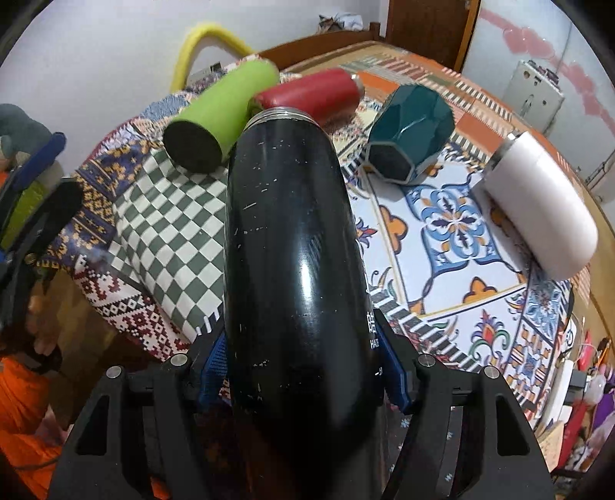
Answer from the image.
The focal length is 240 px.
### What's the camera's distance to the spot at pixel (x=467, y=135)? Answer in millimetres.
Looks like 497mm.

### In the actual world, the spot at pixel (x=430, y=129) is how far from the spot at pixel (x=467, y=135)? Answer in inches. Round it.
I get 22in.

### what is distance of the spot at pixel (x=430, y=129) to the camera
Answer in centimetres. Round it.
15cm from the camera.

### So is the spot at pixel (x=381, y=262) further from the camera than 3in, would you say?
yes

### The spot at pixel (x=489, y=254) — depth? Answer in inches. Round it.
It's about 6in away.

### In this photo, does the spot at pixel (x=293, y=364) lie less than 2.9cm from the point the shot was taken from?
no

